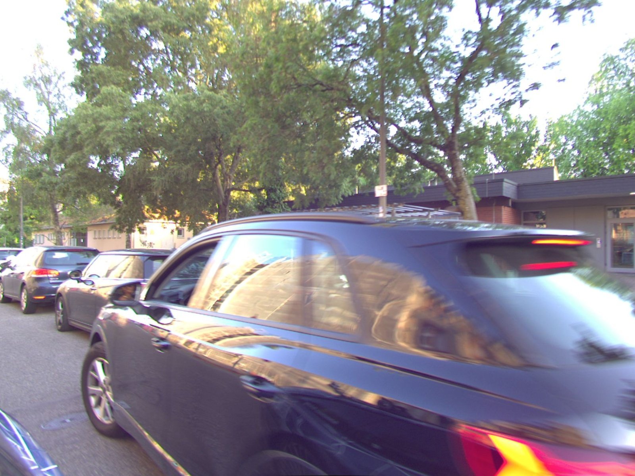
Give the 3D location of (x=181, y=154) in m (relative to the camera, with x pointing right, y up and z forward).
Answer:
(-4.62, 2.64, 12.84)

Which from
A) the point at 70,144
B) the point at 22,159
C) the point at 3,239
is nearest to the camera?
the point at 70,144

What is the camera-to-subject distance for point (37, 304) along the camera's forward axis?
343 inches

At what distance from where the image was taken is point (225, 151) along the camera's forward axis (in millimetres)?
15146

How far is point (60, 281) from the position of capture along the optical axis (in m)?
7.14

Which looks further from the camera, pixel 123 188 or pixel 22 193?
pixel 22 193

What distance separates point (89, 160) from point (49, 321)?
7.45 meters

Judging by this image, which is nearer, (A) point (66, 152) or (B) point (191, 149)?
(B) point (191, 149)

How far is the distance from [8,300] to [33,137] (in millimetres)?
20180

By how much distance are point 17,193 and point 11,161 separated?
7.42ft

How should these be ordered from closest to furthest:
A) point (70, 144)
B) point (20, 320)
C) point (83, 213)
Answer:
point (20, 320)
point (70, 144)
point (83, 213)

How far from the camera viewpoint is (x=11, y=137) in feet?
95.1

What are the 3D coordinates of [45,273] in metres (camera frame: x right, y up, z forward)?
(-5.93, -0.72, 8.52)

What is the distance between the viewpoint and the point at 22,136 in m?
25.2

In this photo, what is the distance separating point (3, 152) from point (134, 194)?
59.0 ft

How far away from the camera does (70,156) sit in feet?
52.3

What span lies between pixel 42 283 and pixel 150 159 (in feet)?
26.4

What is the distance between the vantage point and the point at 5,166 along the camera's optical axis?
27.9 metres

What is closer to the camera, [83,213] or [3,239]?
[83,213]

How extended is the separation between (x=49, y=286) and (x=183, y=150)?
5822 millimetres

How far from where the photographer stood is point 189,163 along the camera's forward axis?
507 inches

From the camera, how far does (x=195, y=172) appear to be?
1347cm

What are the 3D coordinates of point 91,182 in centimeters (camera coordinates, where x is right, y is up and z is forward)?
(-852, 198, 1458)
